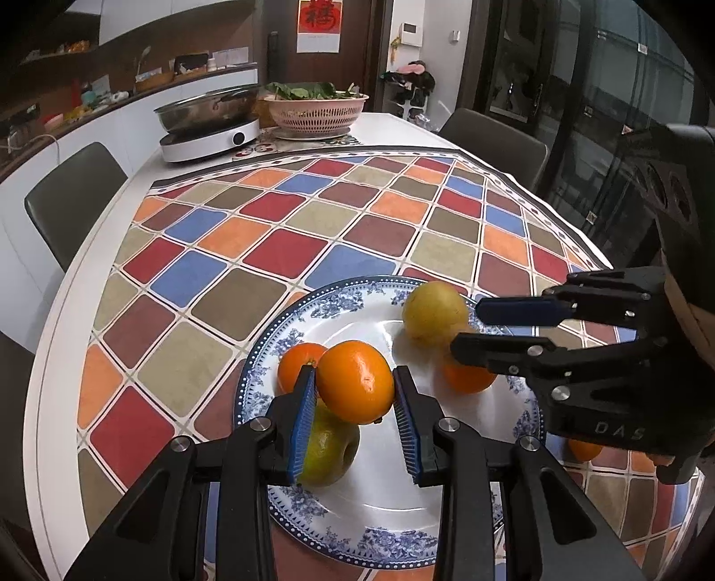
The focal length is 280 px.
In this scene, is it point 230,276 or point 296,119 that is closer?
point 230,276

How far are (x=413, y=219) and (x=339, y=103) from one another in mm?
338

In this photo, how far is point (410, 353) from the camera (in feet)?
0.649

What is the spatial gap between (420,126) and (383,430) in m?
2.004

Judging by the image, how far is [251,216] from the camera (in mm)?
313

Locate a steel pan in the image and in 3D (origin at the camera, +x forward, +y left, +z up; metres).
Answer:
[205, 109], at (0.382, 0.295, 0.385)

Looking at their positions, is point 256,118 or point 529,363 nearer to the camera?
point 529,363

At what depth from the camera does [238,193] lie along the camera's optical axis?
356 mm

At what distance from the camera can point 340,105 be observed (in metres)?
0.452

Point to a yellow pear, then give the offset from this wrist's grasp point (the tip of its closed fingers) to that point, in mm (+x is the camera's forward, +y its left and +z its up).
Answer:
(434, 315), offset (46, -53, 27)

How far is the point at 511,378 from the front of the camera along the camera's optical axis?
7.05 inches

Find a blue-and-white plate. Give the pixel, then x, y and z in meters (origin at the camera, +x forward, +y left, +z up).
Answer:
(358, 308), at (0.217, -0.003, -0.004)

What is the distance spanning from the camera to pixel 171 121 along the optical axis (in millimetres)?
389

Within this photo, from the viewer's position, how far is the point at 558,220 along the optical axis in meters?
0.406

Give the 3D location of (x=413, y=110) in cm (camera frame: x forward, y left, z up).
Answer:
(160.5, -42.9, 140.9)

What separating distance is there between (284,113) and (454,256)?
46.8 cm

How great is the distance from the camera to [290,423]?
8.0 centimetres

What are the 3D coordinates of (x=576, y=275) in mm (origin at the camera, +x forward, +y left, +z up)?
(129, -138, 18)

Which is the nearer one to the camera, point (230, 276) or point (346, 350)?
point (346, 350)

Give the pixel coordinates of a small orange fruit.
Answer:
(583, 449)

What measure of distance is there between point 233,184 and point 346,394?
40.5 cm

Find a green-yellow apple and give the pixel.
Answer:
(329,452)
